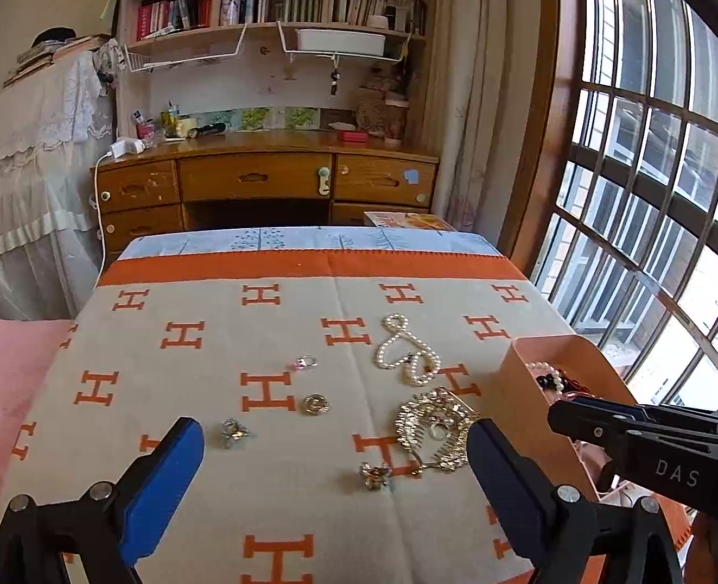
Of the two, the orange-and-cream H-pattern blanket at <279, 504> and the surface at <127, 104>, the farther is the surface at <127, 104>.
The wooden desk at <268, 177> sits 982mm from the camera.
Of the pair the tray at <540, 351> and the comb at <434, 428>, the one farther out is the tray.
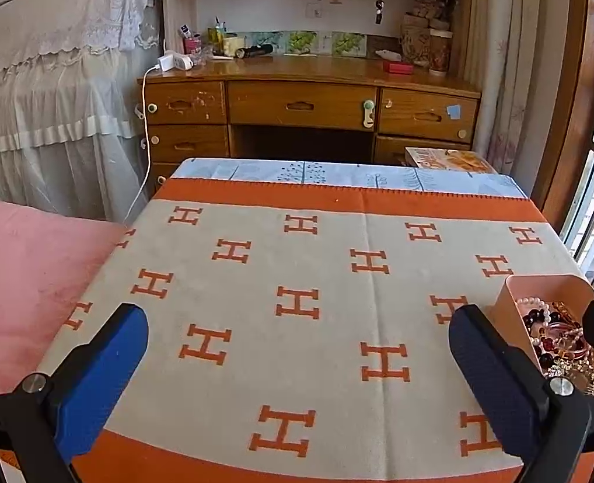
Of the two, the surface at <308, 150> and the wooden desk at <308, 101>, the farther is the surface at <308, 150>.
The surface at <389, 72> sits 1123mm from the camera.
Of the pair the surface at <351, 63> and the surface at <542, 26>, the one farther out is the surface at <351, 63>.
